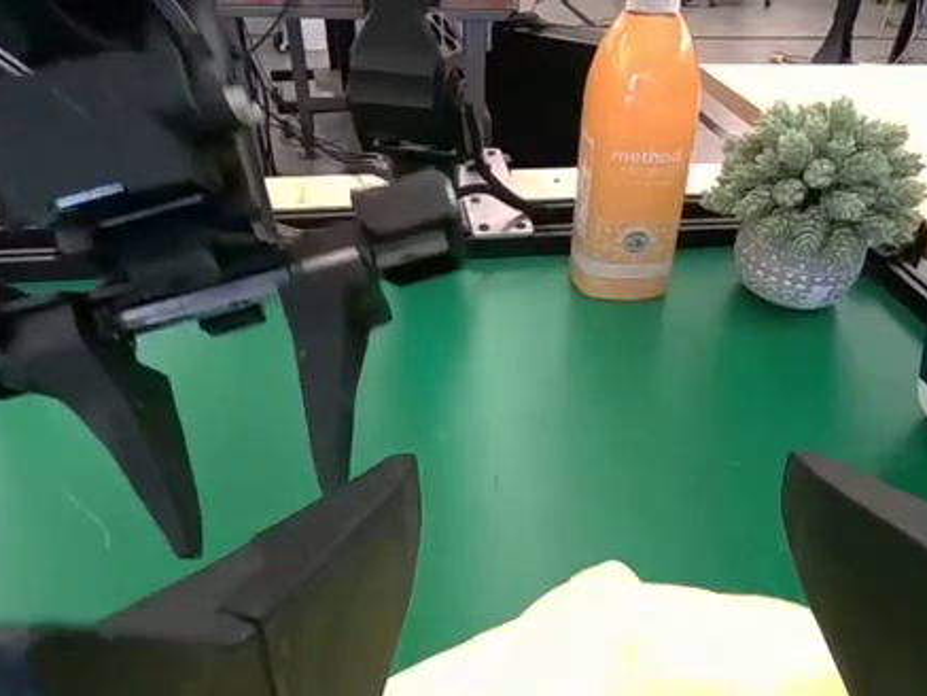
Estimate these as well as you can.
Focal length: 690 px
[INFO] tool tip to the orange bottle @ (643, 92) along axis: 0.375 metres.
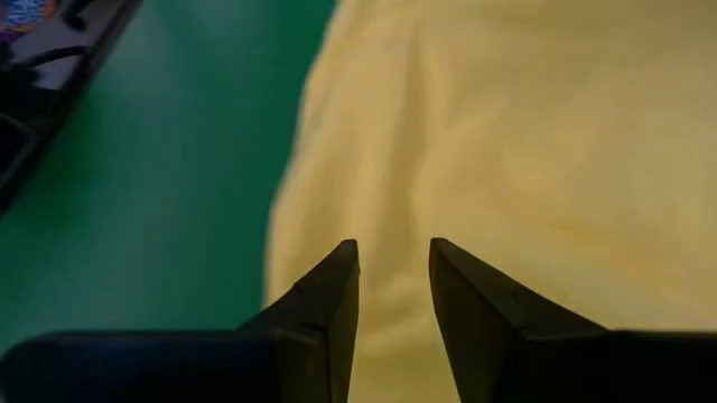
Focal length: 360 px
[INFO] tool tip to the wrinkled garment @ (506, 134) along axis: 0.092 metres.
